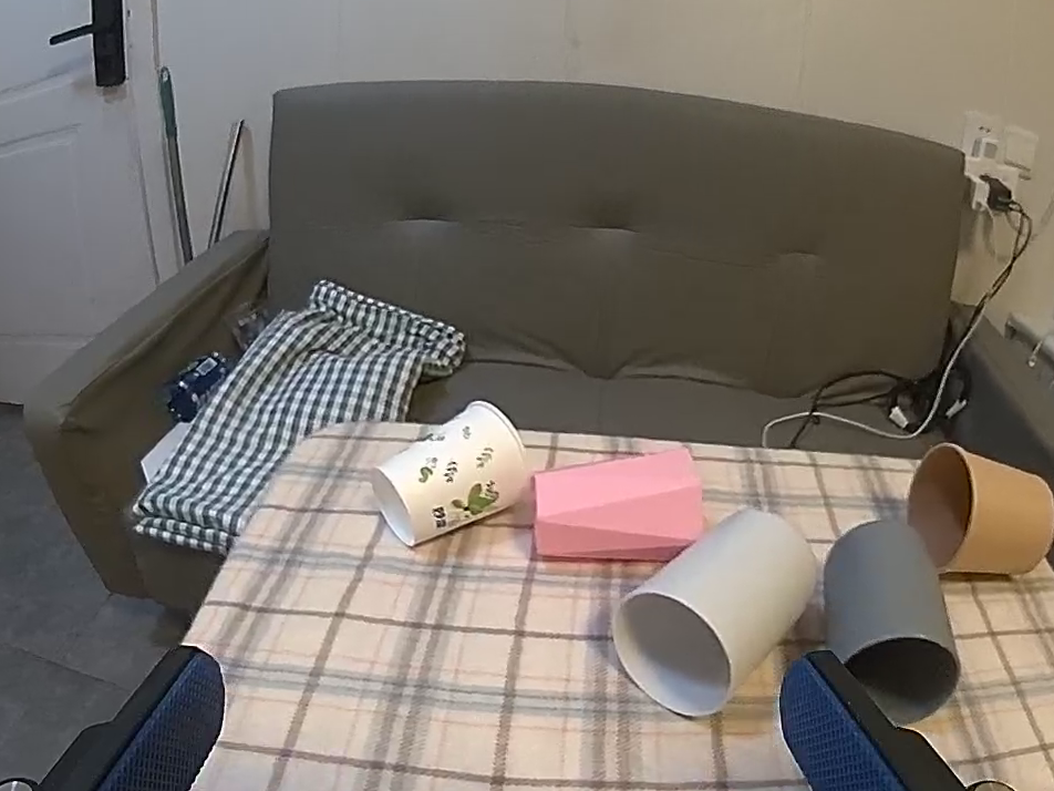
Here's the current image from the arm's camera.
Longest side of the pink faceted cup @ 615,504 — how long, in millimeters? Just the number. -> 98
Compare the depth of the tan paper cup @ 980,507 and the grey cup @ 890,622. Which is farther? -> tan paper cup
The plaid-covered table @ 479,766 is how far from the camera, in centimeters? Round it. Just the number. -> 29
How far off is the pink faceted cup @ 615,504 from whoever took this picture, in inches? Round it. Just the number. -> 15
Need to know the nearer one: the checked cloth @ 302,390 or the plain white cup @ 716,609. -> plain white cup
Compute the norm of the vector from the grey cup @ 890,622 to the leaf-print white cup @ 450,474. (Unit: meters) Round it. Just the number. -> 0.26
